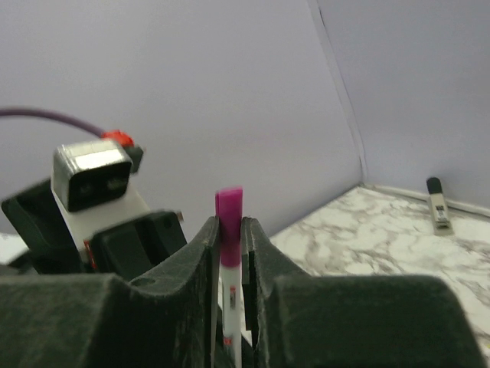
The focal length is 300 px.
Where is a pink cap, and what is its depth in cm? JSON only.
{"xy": [228, 199], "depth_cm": 14.2}
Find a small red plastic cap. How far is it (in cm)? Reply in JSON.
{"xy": [118, 136], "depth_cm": 21.8}
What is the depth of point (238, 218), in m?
0.146
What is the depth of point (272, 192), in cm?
81.6
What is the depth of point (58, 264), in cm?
25.8
